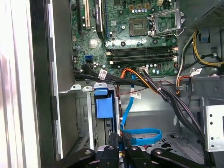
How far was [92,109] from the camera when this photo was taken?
19.8 cm

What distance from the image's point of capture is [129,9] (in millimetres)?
323

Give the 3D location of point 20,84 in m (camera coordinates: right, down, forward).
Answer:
(-0.236, -0.006, 0.359)

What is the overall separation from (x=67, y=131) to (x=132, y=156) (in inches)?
7.39

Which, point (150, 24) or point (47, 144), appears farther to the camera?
point (150, 24)

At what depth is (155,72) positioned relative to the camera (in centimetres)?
32.4

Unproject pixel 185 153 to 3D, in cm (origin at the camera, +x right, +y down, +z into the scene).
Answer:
(13.3, 12.0, 24.5)

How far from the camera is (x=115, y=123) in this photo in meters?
0.200

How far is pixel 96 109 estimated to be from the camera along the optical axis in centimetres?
19.0

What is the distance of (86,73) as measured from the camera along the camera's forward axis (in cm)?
29.4

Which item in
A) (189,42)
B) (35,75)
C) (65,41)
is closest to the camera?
(35,75)

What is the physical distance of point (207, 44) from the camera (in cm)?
33.1

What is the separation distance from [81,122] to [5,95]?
8.44 inches

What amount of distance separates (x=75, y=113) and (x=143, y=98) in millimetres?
171

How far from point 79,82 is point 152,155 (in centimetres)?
26.6

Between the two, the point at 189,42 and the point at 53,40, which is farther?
the point at 189,42

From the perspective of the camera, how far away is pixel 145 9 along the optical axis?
319 mm

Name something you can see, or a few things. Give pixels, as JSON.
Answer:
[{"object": "looped blue data cable", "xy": [142, 135]}]
